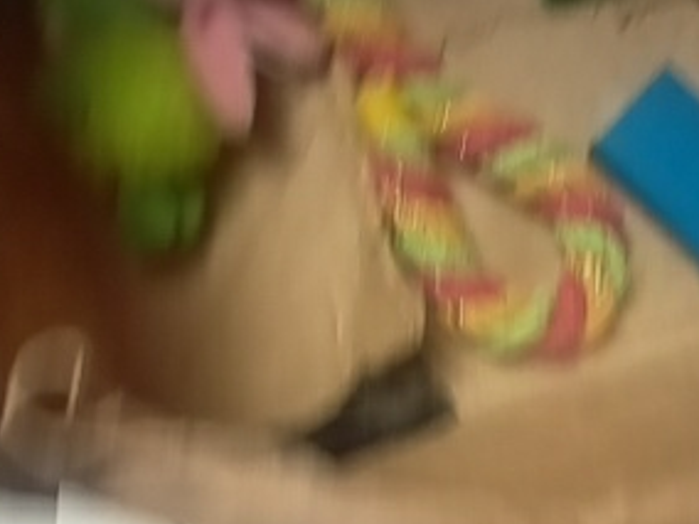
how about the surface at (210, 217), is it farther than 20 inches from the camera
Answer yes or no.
no
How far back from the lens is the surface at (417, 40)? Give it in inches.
8.9 inches
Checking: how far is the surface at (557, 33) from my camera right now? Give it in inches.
9.0 inches
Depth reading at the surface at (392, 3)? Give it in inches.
9.2 inches
